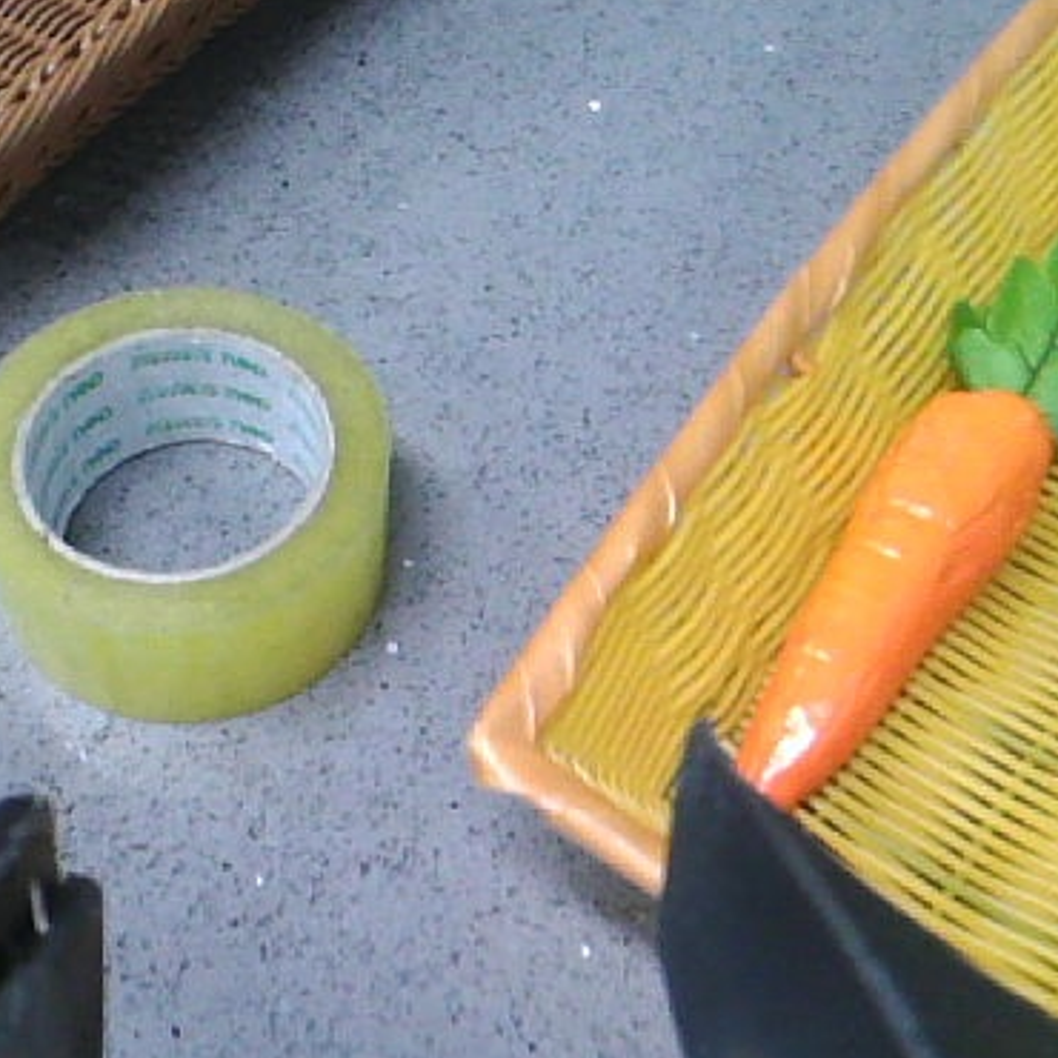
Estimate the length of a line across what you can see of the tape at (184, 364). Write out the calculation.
Actual size ≈ 11.7 cm
Edges: (174, 290), (174, 719)
Size in pixels = 719 - 290 = 429 px
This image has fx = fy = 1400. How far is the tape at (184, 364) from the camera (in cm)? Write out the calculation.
Distance = focal length · actual size / size in pixels = 1400 · 11.7 / 429 = 38.2 cm
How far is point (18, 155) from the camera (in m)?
0.427
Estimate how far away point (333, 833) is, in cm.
34.9
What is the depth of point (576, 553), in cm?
39.5
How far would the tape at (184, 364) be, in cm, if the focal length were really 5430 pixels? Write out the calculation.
Distance = focal length · actual size / size in pixels = 5430 · 11.7 / 429 = 148.1 cm
